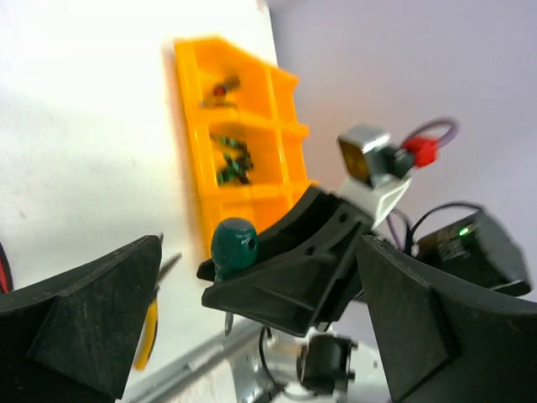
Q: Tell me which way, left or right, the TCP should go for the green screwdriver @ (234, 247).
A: Left.
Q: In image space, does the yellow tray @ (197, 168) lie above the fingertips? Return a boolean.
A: True.
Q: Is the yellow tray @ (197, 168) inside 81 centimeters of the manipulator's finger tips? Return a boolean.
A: True
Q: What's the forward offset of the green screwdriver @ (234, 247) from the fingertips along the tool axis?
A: 4.2 centimeters.
